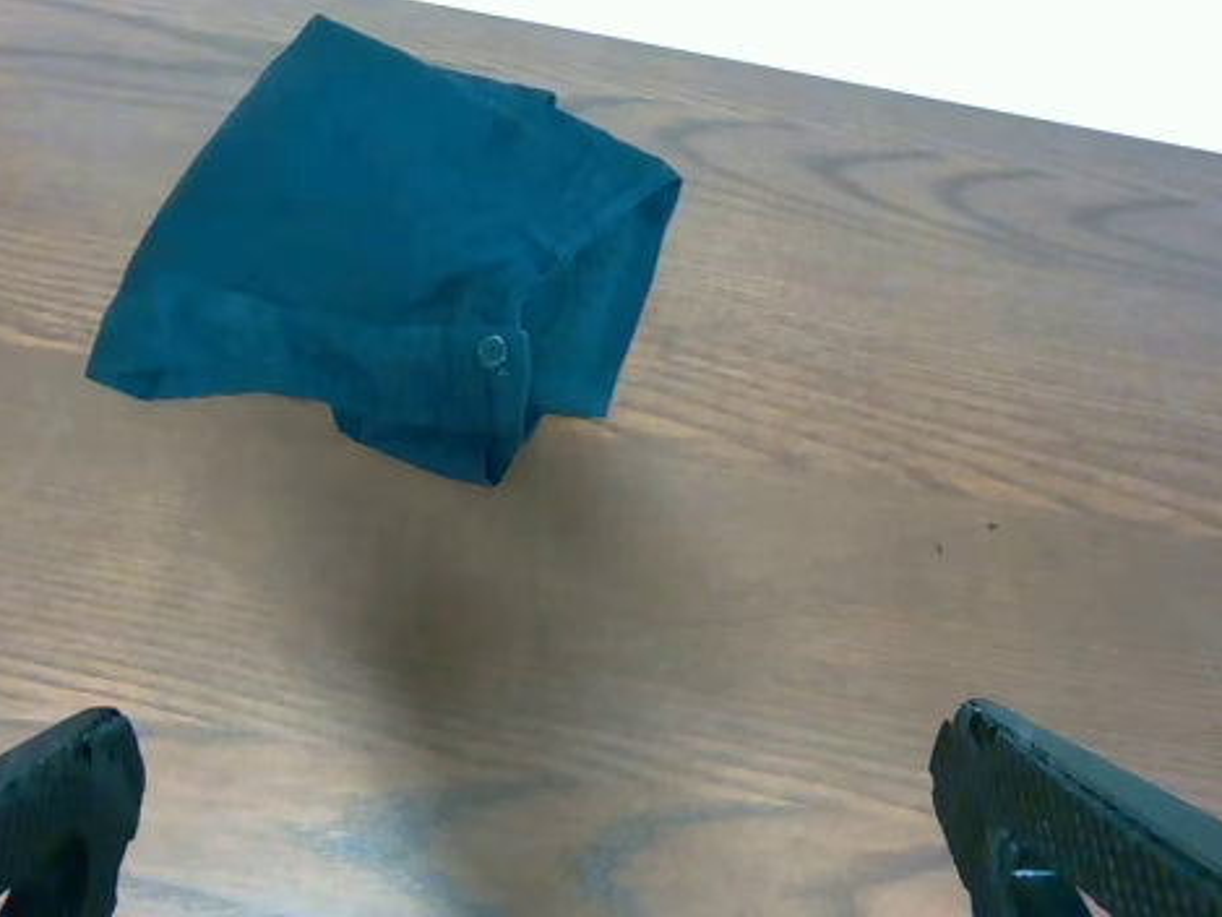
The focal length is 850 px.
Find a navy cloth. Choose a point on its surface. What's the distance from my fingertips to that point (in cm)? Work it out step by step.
Where the fingertips would meet: at (532, 748), depth ≈ 9.5 cm
Navy cloth: at (392, 267), depth ≈ 46.8 cm
Forward = object depth - fingertip depth = 46.8 - 9.5 = 37.3 cm
Right of the fingertips ≈ -8.1 cm
Down from the fingertips ≈ -13.4 cm
Distance = √(forward² + right² + down²) = √(37.3² + (-8.1)² + (-13.4)²) = 40.5 cm
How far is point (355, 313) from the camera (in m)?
0.441
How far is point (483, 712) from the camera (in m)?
0.394
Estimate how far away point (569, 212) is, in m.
0.495
